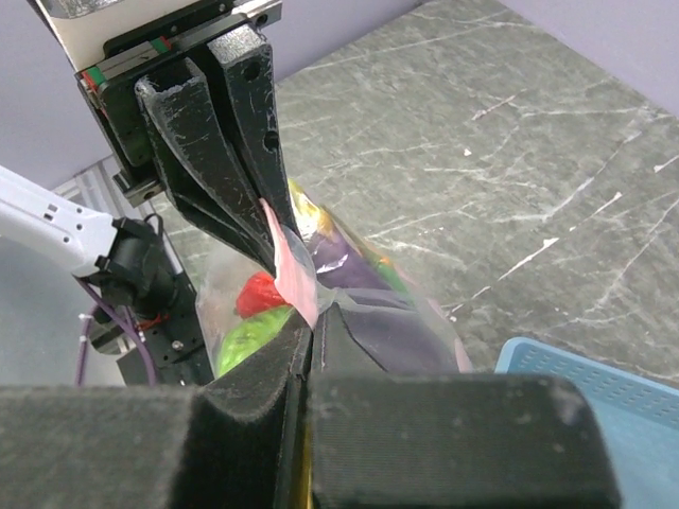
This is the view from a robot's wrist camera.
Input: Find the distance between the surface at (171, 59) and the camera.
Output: Around 6.1 in
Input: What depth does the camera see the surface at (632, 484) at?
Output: Around 17.8 in
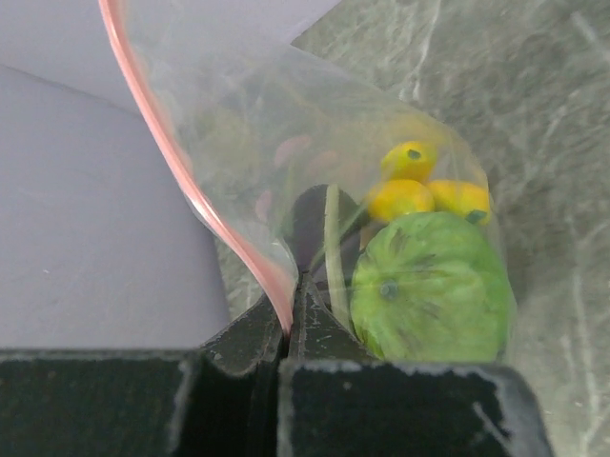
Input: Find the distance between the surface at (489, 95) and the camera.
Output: Around 14.4 in
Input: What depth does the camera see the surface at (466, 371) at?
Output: Around 1.3 in
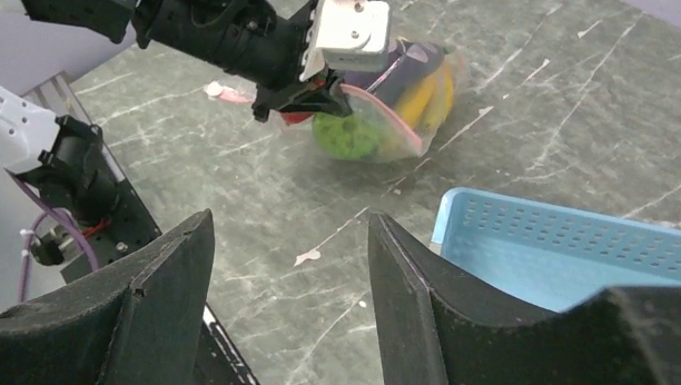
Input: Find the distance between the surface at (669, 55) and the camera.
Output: Around 25.3 in
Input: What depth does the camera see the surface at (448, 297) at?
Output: Around 3.2 in
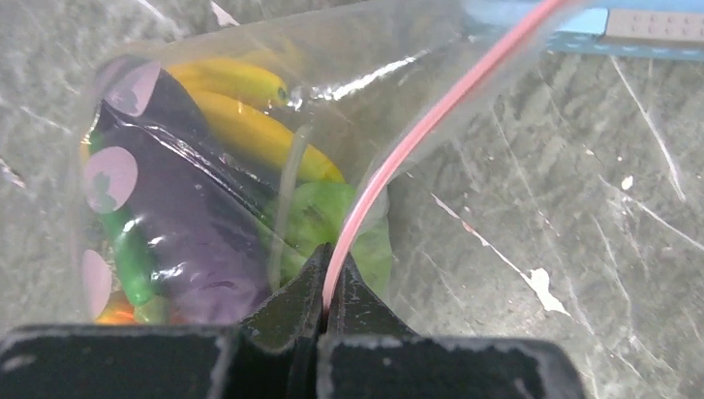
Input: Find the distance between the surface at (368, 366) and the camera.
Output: Around 1.3 in
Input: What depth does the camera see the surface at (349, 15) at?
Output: Around 11.3 in
